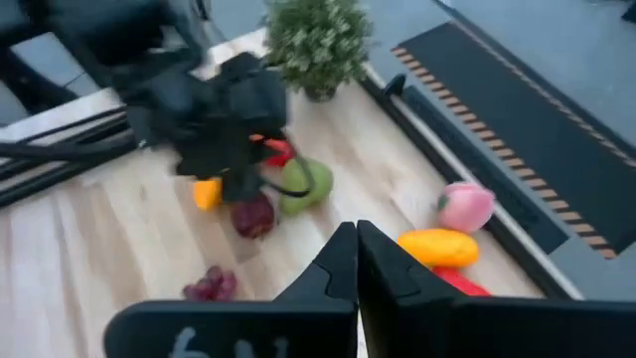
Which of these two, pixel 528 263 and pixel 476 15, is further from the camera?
pixel 476 15

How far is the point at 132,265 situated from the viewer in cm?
48.7

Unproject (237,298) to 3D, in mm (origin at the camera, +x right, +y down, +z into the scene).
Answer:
(-119, 170, 462)

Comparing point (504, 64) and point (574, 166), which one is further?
point (504, 64)

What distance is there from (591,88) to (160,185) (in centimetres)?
224.9

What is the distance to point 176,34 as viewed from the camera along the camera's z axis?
0.262m

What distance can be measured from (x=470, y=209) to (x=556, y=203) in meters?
1.337

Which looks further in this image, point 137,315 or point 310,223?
point 310,223

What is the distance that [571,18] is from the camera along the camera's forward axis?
2.063 meters

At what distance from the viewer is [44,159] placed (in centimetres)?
51.2

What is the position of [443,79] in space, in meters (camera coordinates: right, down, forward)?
(0.707, -0.581, 1.826)

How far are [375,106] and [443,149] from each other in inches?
6.08

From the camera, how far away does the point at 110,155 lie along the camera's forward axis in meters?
0.572

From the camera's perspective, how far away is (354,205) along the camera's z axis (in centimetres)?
52.8

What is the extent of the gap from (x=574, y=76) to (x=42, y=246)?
7.966ft

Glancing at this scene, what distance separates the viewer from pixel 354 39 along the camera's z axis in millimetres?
481

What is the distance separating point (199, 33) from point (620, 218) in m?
1.859

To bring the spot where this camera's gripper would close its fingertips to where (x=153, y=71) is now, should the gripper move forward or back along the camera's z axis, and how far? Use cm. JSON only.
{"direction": "forward", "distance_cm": 14.6}

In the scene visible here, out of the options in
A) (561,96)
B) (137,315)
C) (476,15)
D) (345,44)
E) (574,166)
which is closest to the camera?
(137,315)

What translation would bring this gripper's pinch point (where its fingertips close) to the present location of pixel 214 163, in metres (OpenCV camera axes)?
(-0.100, -0.033, 0.163)

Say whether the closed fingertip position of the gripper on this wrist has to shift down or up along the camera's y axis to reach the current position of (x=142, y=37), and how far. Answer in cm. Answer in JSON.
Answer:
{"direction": "up", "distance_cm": 13.0}

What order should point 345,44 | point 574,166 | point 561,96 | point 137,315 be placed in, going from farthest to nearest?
1. point 561,96
2. point 574,166
3. point 345,44
4. point 137,315

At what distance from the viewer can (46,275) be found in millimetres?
482

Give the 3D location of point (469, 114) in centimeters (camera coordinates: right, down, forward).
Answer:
(79.4, -35.0, 169.7)

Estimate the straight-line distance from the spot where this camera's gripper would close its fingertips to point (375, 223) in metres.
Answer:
0.414

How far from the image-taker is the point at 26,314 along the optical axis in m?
0.456

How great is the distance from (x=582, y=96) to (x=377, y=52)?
1.165 metres
